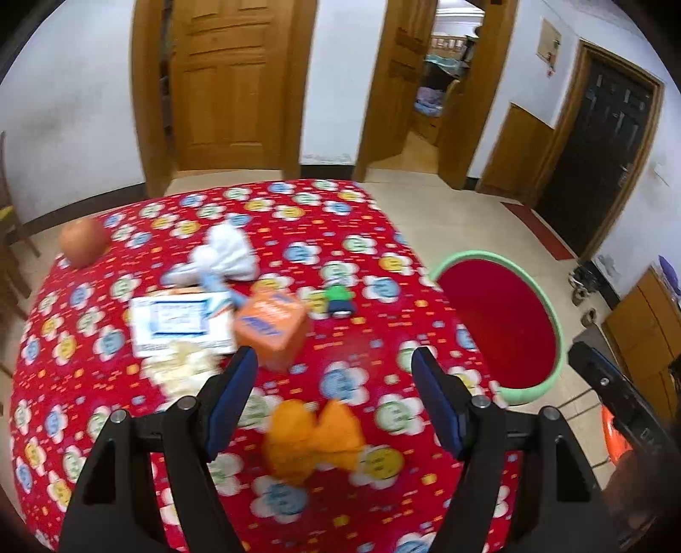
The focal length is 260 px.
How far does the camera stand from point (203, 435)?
0.200 ft

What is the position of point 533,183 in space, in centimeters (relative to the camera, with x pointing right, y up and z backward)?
(194.7, 97.2, -193.1)

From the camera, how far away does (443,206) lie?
1.642m

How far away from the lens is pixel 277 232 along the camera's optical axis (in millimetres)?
319

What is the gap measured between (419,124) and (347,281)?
11.819 ft

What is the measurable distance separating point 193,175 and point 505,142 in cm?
240.1

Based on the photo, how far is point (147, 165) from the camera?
112.7 centimetres

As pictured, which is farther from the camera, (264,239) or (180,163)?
(180,163)

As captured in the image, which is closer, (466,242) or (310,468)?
(310,468)

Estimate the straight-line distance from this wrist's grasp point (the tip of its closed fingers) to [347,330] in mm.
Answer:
106

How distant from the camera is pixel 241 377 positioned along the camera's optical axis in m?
0.095

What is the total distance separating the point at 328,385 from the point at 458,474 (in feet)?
0.442

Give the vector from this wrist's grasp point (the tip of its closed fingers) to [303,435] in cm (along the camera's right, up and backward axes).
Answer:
(-2.2, -6.7, -2.0)

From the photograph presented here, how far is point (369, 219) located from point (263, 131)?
1.445 metres

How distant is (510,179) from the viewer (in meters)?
1.902

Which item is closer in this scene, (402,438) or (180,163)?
(402,438)

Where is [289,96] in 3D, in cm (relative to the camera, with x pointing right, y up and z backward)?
(-26.3, 101.1, -115.0)

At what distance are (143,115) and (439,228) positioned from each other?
1.838 metres

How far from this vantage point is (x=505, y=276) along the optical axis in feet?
1.237

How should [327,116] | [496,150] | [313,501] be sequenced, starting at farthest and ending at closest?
[496,150]
[327,116]
[313,501]

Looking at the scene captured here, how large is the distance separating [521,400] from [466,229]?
1.492 m

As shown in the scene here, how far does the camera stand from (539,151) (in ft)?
5.429

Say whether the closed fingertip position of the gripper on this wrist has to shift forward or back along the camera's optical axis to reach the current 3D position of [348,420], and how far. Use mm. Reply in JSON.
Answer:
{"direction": "forward", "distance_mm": 34}

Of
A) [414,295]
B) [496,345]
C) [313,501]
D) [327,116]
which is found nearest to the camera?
[313,501]

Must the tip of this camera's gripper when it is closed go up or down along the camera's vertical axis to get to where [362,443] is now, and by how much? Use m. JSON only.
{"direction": "down", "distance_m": 0.080}

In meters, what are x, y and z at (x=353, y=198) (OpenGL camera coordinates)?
(0.026, 0.134, -0.403)

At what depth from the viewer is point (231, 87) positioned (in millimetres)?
1169
